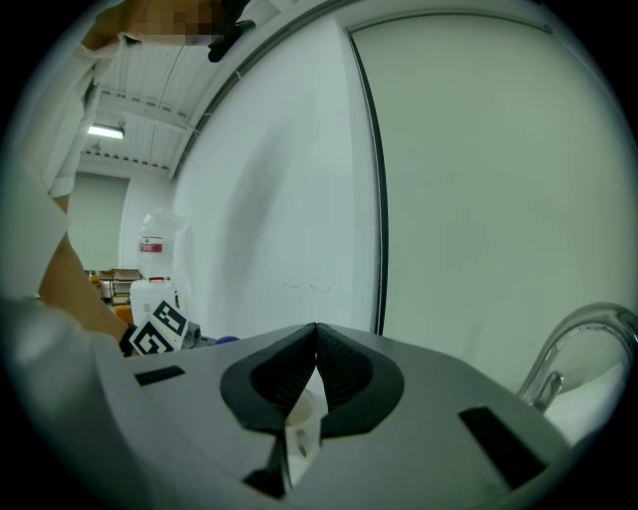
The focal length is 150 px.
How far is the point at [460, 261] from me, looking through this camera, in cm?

Close to 25.5 centimeters.

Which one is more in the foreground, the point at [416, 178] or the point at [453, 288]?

That would be the point at [453, 288].

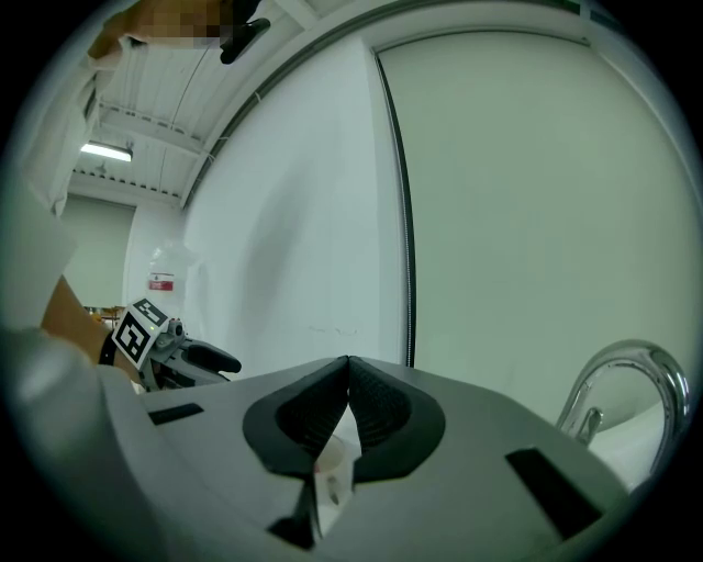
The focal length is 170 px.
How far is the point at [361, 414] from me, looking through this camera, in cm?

Close to 8.2 centimeters.

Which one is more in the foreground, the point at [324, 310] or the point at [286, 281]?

That would be the point at [324, 310].

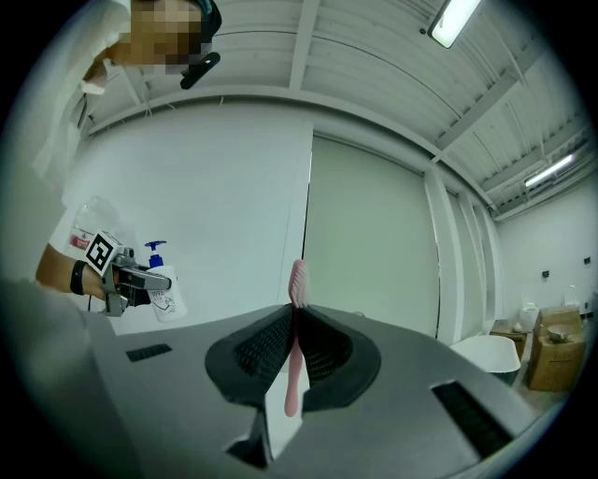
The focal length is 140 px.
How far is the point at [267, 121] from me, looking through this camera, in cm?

Close to 99.3 centimeters.

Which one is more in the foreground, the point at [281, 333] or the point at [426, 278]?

That would be the point at [281, 333].

